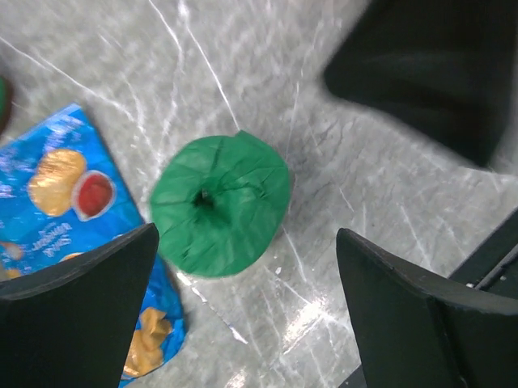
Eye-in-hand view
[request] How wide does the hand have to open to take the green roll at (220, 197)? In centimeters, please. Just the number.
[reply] 10.3
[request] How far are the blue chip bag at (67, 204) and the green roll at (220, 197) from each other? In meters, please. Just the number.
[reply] 0.219
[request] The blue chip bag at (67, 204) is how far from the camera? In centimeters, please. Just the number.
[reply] 36.7
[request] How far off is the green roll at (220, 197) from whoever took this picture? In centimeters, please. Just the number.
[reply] 26.1
